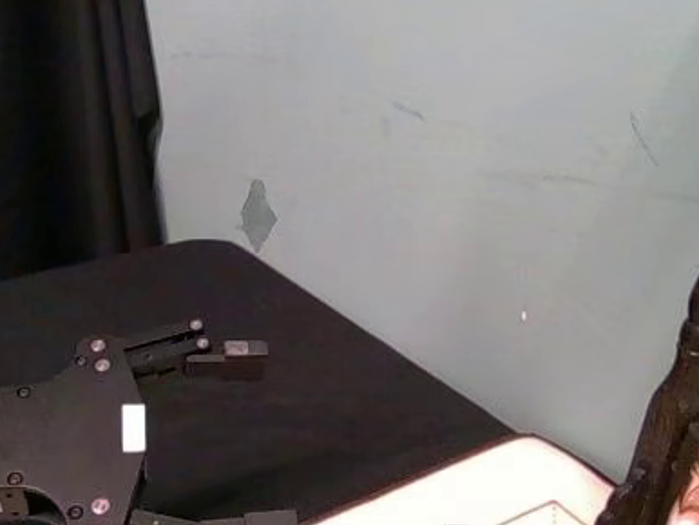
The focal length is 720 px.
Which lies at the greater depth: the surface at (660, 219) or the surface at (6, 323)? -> The surface at (6, 323)
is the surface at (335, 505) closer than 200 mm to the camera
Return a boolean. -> False
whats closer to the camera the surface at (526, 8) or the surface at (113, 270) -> The surface at (526, 8)
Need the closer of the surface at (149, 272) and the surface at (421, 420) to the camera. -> The surface at (421, 420)
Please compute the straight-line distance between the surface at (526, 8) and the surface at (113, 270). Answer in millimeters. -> 448 mm
